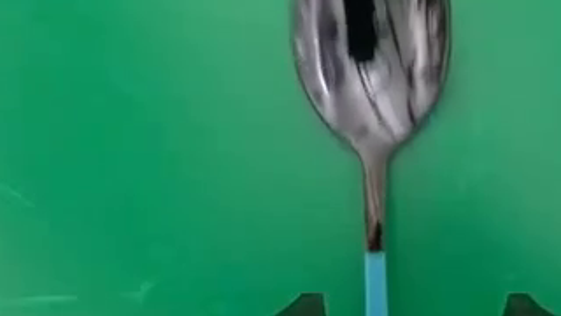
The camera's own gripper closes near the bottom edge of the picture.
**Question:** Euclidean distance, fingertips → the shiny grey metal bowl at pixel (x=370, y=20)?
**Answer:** Approximately 6 cm.

